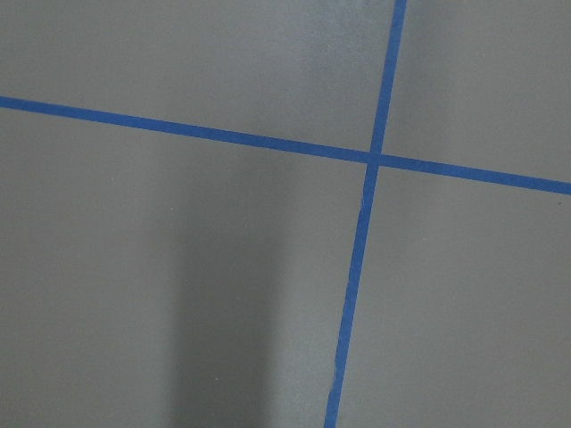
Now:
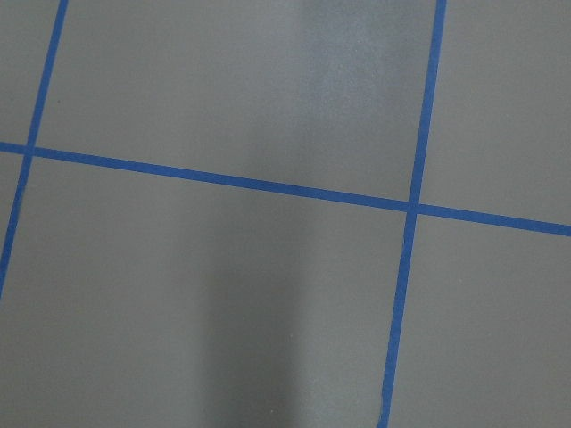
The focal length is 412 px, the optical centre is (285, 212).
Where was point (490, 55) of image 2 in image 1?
out of view
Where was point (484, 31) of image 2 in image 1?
out of view
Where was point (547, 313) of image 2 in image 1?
[516, 275]
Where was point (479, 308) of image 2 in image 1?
[443, 270]
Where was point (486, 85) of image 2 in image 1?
[461, 20]
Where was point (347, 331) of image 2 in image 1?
[299, 293]
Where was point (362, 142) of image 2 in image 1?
[320, 84]
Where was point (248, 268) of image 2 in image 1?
[192, 225]
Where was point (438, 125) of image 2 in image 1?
[406, 66]
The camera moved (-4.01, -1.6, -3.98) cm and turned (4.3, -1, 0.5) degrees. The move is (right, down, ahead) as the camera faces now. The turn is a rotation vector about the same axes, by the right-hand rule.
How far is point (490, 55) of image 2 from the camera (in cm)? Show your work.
Match in image 1: out of view, so can't triangulate
Estimated depth ≈ 41.1 cm
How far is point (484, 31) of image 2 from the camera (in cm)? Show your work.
Match in image 1: out of view, so can't triangulate
Estimated depth ≈ 41.4 cm
